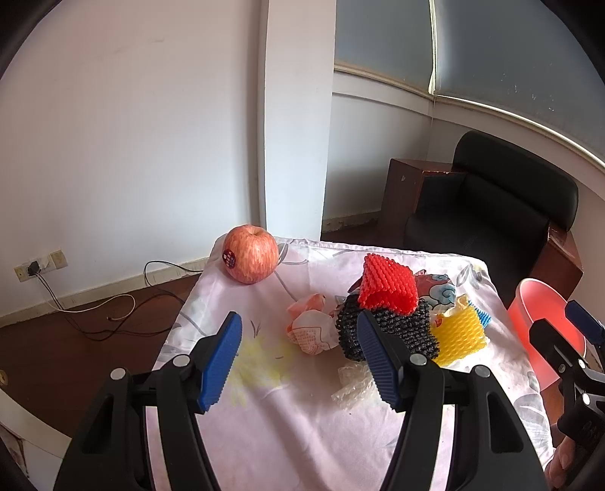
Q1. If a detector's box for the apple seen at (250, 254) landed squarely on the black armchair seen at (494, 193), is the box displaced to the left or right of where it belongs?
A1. Right

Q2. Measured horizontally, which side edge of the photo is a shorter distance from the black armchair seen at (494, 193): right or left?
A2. Right

